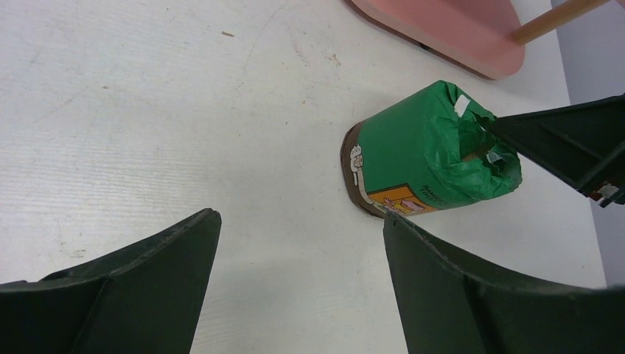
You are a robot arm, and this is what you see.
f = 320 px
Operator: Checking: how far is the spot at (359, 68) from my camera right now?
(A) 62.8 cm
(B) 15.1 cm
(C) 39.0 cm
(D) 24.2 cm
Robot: (C)
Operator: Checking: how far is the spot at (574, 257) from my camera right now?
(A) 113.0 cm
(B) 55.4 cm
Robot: (B)
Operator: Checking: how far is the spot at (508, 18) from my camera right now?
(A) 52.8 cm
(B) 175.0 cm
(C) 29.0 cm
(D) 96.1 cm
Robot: (A)
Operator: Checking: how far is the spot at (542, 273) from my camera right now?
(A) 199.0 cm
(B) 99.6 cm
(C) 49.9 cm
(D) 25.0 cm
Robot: (C)
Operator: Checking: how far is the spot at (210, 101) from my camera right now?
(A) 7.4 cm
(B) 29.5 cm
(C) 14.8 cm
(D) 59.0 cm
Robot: (B)
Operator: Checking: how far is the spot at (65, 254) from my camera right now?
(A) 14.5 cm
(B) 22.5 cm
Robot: (B)
